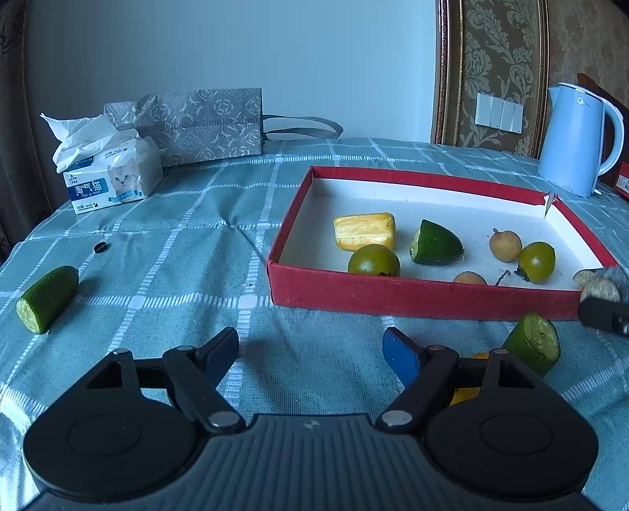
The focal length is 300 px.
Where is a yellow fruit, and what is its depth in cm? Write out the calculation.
Location: (354, 231)
Edges: (335, 234), (395, 230)
Size in the image = √((395 - 335)² + (234 - 230)²) = 60 px
Actual size ≈ 4.7 cm
Distance from the camera = focal length · actual size / size in the image = 300 · 4.7 / 60 = 23.5 cm
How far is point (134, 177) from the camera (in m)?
0.325
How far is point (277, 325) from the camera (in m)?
0.176
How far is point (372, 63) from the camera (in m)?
0.611
